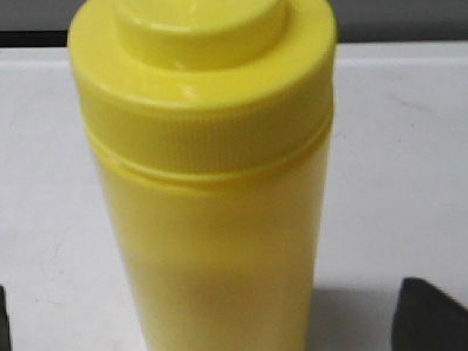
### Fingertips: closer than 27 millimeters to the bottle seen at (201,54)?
No.

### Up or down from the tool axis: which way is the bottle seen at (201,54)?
Up.

